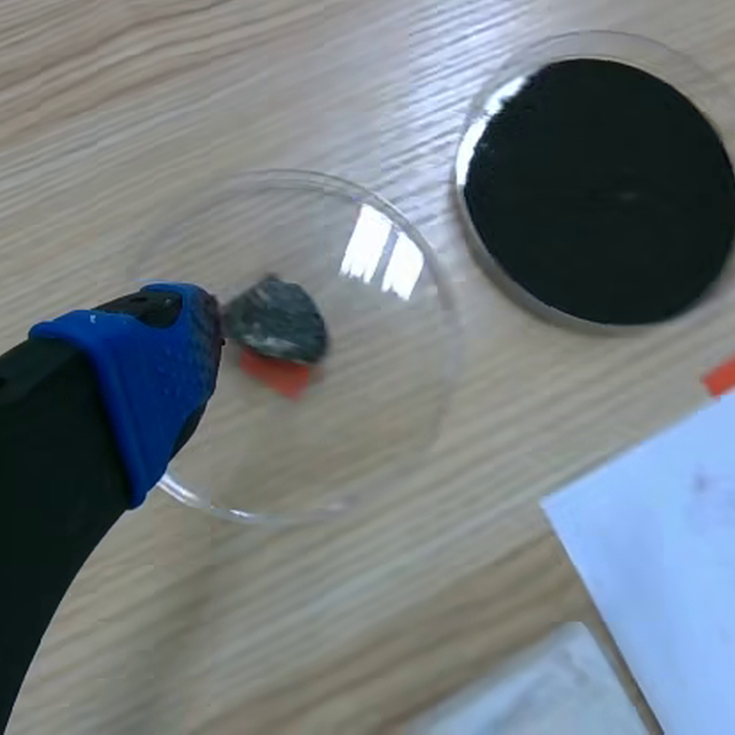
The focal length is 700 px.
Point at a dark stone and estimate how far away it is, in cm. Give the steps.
Position in the image: (273, 319)
Endpoints: (235, 298), (327, 344)
Span in pixels = sqrt((327 - 235)^2 + (344 - 298)^2) = 103 px
True span ≈ 2.7 cm
Depth = focal length * true span / span in pixels = 700 * 2.7 / 103 = 18.3 cm
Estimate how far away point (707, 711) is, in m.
0.18
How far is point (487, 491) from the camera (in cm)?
18.4
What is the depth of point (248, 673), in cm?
16.9
